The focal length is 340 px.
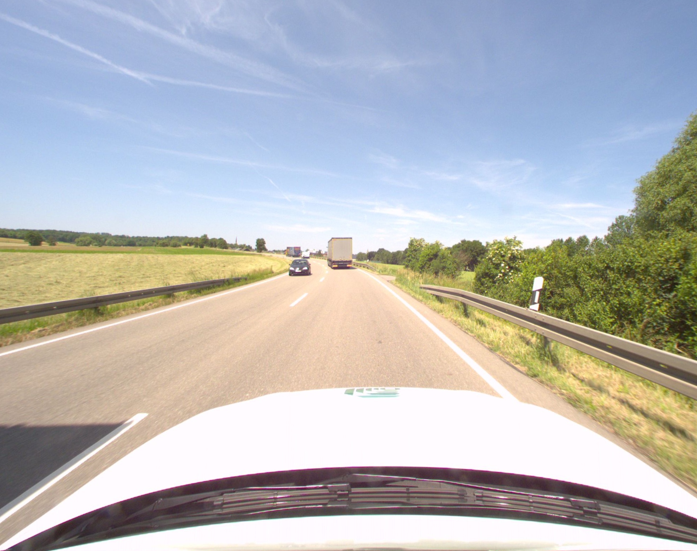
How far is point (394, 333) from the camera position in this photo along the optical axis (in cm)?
697

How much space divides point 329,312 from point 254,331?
9.03ft

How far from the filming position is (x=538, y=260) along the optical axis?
13.8 meters

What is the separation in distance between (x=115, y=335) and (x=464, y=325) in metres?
7.37

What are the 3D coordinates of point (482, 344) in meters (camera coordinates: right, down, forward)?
(2.33, 1.17, 5.89)

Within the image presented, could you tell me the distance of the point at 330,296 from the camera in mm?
14200

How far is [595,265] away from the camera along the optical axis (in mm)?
11099

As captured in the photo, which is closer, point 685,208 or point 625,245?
point 625,245

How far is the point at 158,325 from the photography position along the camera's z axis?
28.4 ft

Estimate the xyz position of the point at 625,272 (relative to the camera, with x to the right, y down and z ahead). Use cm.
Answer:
(794, -9, 943)

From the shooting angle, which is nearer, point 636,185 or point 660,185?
point 660,185

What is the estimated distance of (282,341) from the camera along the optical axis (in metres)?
6.53

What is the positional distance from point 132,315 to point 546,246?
48.9ft

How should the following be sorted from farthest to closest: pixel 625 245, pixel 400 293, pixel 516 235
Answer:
pixel 516 235 > pixel 400 293 > pixel 625 245

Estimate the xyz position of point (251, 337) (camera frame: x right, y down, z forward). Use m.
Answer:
(-1.92, 1.20, 7.05)

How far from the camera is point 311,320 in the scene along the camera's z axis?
8.69 meters

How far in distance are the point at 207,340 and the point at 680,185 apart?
33.3 metres

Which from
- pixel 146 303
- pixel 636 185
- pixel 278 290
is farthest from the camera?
pixel 636 185

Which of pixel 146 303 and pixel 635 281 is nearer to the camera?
pixel 635 281

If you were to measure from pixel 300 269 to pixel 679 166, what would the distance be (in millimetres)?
31367

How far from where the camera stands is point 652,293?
314 inches

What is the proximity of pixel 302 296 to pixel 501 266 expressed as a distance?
425 inches

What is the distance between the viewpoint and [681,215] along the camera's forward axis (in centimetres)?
2372
